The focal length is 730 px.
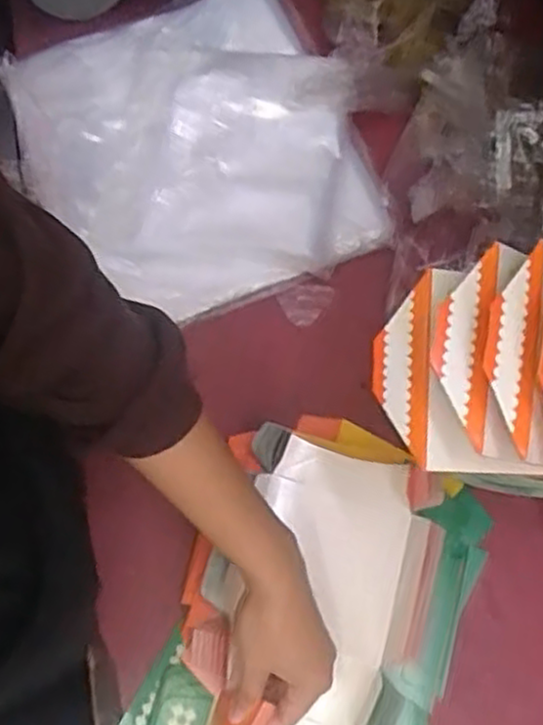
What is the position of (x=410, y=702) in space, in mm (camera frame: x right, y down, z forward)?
(97, 236, 525)

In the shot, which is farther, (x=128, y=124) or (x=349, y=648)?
(x=128, y=124)

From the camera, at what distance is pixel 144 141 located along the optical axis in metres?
0.683

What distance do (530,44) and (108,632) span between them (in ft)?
1.997

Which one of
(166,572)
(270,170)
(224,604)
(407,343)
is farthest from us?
(270,170)

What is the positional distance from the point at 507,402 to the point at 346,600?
0.259m

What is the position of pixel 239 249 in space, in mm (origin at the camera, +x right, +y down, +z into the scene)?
(-28, -98, 633)

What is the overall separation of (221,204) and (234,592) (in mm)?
325

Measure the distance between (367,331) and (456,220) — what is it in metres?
0.129

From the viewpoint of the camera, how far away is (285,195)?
645mm

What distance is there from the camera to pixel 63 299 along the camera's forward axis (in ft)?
1.237

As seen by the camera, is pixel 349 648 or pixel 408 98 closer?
pixel 349 648

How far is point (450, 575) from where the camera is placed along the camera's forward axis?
54.9 centimetres

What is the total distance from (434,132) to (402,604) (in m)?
0.403

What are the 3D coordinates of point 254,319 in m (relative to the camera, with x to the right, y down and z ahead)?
(-0.015, -0.038, 0.638)

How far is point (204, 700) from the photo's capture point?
52.4 centimetres

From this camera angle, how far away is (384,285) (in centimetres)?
63.8

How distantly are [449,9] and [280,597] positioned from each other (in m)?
0.550

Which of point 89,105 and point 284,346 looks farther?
point 89,105

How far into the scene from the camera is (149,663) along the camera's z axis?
0.564 m

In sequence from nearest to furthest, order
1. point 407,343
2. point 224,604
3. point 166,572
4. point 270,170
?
point 407,343 < point 224,604 < point 166,572 < point 270,170

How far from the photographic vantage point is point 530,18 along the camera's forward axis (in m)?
0.651

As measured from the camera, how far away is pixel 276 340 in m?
0.635
